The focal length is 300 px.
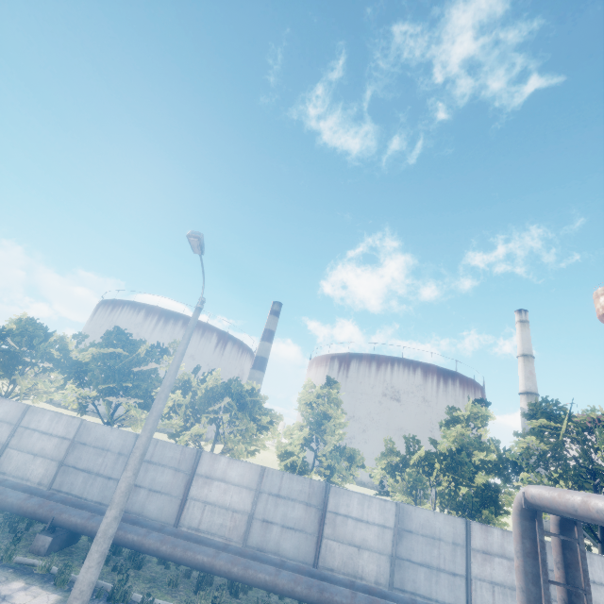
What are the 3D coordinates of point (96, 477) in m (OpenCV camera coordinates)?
(-8.86, 7.56, 13.04)

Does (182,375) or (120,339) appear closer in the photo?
(120,339)

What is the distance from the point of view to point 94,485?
1291cm

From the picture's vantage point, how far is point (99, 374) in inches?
625

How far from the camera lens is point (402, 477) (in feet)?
54.4

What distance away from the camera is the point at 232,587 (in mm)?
10070

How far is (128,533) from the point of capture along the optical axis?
9797mm

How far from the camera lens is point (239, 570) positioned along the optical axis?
368 inches

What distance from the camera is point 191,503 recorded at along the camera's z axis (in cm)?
1266

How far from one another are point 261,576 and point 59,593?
5.41 meters

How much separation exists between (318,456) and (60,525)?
34.2 feet

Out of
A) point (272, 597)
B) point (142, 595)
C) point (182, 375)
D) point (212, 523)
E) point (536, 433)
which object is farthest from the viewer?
point (182, 375)

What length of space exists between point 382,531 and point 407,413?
66.0m

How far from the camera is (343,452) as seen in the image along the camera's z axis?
15.7m

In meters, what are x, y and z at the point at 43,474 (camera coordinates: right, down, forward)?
(-11.24, 7.50, 13.16)

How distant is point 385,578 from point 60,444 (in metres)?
14.8

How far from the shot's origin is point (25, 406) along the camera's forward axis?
14.4 m

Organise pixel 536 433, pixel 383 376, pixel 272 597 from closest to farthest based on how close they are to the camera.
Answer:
pixel 272 597
pixel 536 433
pixel 383 376

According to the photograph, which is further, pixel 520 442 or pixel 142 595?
pixel 520 442

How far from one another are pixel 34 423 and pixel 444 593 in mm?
18824

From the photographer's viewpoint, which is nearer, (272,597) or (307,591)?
(307,591)

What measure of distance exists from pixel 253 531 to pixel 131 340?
1168 centimetres

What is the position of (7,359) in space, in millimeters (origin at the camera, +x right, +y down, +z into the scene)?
(-18997, 3678, 19453)
